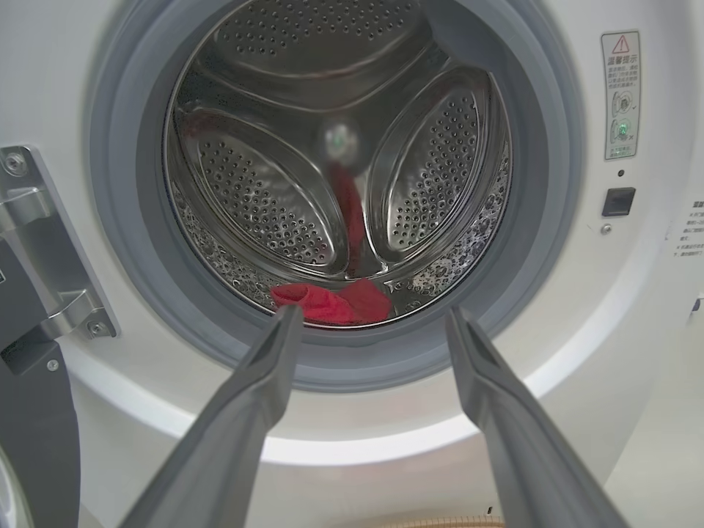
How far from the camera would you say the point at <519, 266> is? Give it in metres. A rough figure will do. 0.26 metres
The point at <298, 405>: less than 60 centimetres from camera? Yes
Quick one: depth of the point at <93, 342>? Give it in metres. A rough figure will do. 0.27 metres
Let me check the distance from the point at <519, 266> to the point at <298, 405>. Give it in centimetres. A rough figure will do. 21 centimetres
